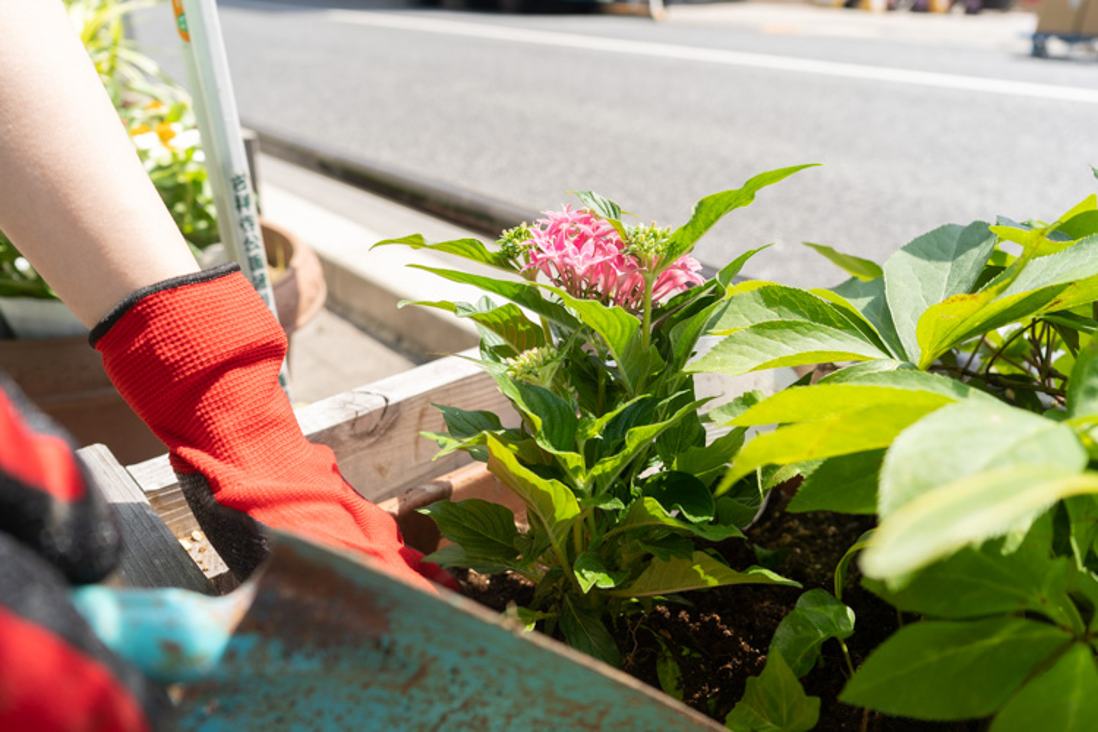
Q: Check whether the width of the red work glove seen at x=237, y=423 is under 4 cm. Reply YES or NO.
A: NO
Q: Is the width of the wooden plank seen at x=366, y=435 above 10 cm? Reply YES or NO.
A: NO
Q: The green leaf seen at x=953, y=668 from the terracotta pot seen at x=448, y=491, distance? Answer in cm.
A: 37.9
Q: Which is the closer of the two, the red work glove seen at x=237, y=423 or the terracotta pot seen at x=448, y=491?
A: red work glove
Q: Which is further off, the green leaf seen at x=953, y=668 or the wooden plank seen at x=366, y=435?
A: wooden plank
